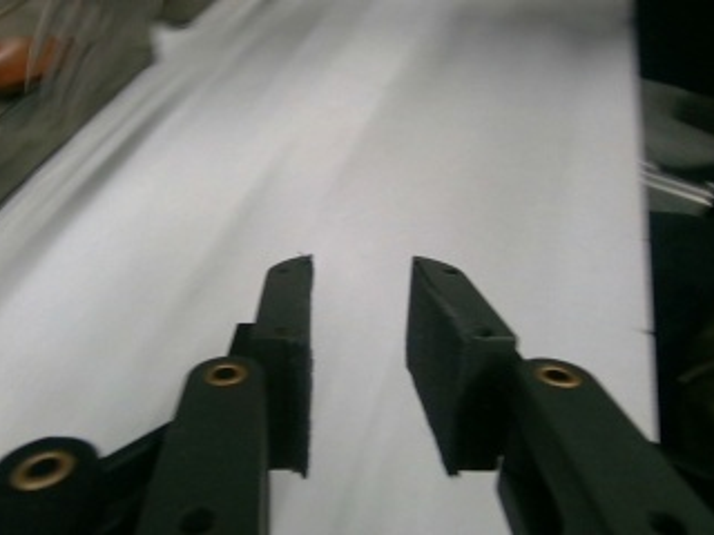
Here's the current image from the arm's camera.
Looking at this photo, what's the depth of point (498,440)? Approx. 0.080 meters.
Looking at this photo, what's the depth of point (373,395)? Approx. 0.167 meters.
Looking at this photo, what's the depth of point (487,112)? Approx. 0.266 meters.
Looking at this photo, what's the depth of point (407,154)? Approx. 0.238 meters.
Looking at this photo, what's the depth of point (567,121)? Approx. 0.272 meters.
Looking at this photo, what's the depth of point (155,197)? Approx. 0.200 meters.
